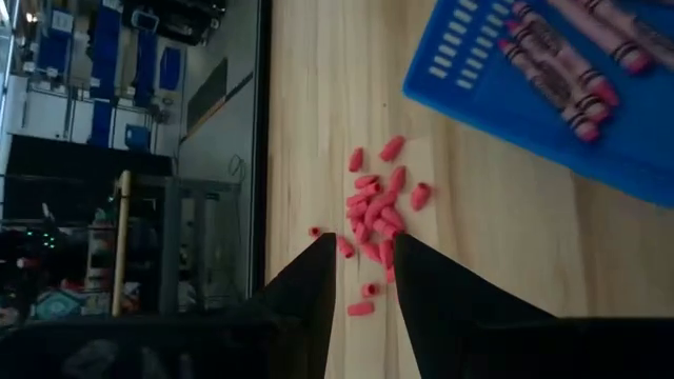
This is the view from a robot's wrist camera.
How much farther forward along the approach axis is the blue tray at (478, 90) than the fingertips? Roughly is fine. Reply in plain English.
Roughly 0.15 m ahead of the tips.
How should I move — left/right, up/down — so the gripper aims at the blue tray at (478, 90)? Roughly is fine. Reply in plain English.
It needs 0.08 m to the right and 0.04 m up.
